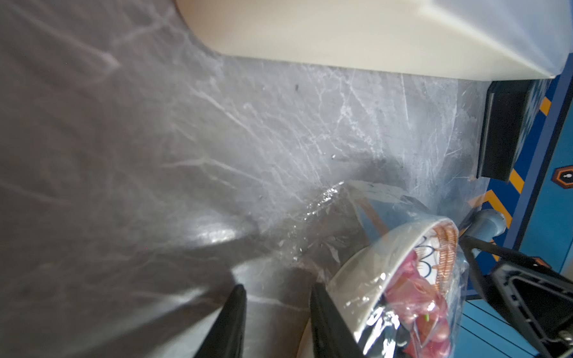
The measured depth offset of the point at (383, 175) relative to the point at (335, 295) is fifty-one millimetres.
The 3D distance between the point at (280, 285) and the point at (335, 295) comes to twenty-seven millimetres.
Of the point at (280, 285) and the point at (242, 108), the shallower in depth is the point at (242, 108).
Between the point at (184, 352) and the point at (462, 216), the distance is four hundred sixty-one millimetres.
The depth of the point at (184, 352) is eighty-seven millimetres.
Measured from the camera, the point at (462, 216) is three hundred eighty-nine millimetres away.
